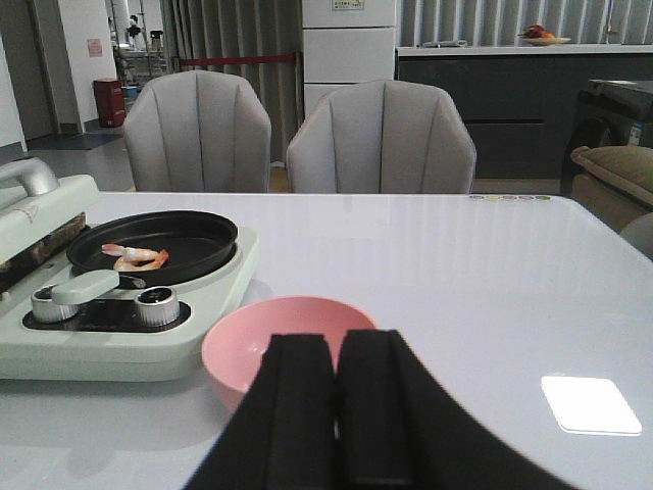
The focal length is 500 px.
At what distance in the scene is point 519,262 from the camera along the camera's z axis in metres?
0.631

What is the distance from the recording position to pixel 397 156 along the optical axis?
1340mm

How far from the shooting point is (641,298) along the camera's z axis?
54.3 centimetres

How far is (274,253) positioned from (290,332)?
24.4cm

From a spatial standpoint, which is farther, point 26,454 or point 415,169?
point 415,169

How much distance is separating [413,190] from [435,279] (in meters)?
0.765

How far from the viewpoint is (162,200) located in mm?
890

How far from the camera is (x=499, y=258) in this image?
645mm

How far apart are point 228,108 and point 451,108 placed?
83.6 centimetres

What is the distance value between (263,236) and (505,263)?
329 mm

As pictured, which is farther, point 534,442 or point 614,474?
point 534,442

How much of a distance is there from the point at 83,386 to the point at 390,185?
3.435ft

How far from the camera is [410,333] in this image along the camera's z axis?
1.592ft

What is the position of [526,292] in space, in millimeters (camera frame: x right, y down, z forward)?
(225, 65, 559)

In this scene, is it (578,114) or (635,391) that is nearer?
(635,391)

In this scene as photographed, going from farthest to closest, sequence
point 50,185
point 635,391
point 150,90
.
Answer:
point 150,90 → point 50,185 → point 635,391

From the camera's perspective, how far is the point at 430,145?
129.1 cm

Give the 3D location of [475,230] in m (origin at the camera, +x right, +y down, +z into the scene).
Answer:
(0.223, -0.004, 0.737)

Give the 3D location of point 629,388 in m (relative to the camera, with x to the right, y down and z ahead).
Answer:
(0.245, 0.125, 0.407)

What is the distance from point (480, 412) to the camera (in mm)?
383

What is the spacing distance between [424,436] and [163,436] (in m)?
0.343

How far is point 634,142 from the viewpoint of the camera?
1665 mm

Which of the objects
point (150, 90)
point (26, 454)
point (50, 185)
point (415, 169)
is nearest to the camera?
point (26, 454)
